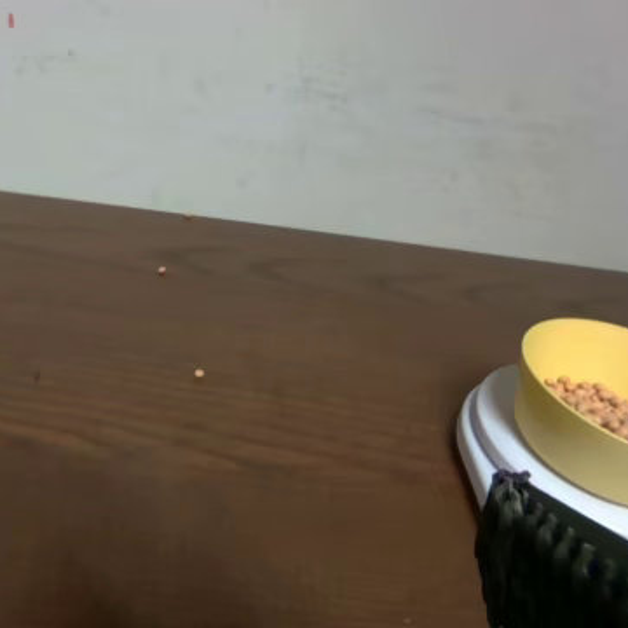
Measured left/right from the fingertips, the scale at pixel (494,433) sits 14.4 cm right.
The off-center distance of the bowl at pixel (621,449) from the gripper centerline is 17.4 cm right.
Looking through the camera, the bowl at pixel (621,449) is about 25.5 cm away.
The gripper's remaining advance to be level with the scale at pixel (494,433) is 18.7 cm.
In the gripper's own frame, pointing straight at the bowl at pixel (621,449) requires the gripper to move down.
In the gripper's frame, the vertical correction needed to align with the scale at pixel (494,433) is 12.9 cm down.
